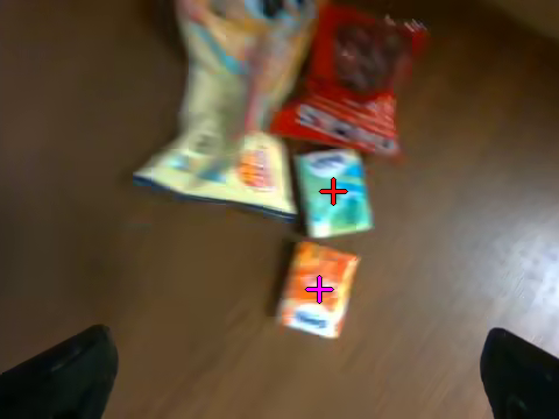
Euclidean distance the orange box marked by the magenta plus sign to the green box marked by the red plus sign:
9 centimeters
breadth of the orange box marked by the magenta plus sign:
6 centimeters
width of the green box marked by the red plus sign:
6 centimeters
